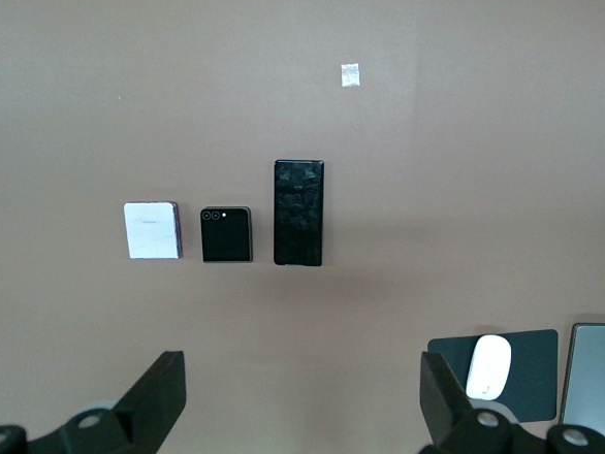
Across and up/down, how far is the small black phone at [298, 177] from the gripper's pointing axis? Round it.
3 centimetres to the left / 7 centimetres up
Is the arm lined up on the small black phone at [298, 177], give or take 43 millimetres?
no
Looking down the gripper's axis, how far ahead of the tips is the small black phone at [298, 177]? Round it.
42 centimetres
